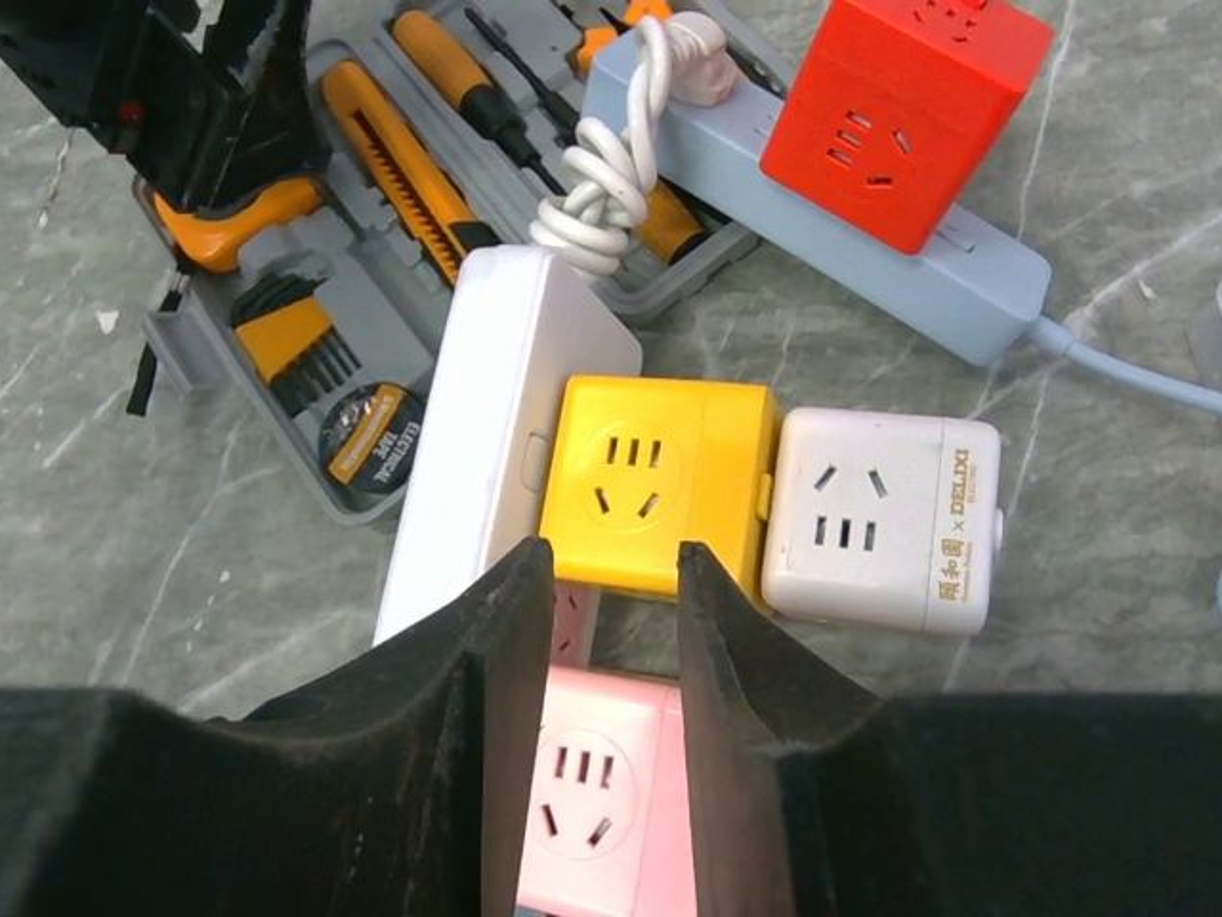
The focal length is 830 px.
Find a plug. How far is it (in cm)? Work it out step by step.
Position in the image: (883, 516)
Edge pixels: (772, 508), (1002, 532)
Span in the image = sqrt((1002 - 772)**2 + (532 - 508)**2) = 231 px
True span ~ 5.8 cm
Depth = focal length * true span / span in the image = 830 * 5.8 / 231 = 20.8 cm
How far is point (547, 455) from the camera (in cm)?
24.3
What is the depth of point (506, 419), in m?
0.231
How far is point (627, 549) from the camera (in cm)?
22.4
